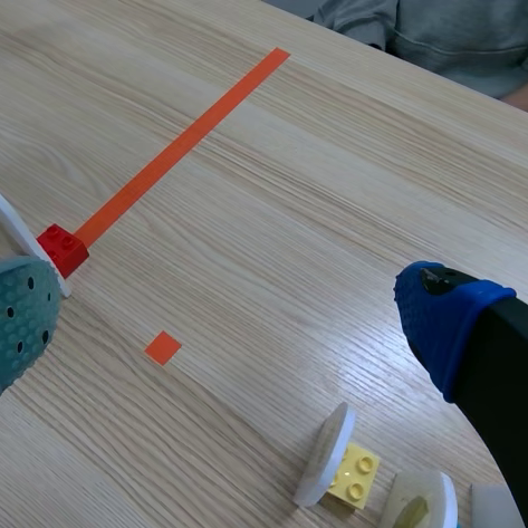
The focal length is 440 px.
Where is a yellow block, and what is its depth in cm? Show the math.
Pixel: (354, 479)
Edges: (344, 501), (366, 451)
Apparent size = √((366 - 344)² + (501 - 451)²) = 55 px
Real size ≈ 3.2 cm
Distance = focal length × real size / apparent size = 440 × 3.2 / 55 = 25.6 cm
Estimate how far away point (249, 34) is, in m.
0.487
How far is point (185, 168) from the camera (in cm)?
39.6
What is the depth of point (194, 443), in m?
0.287
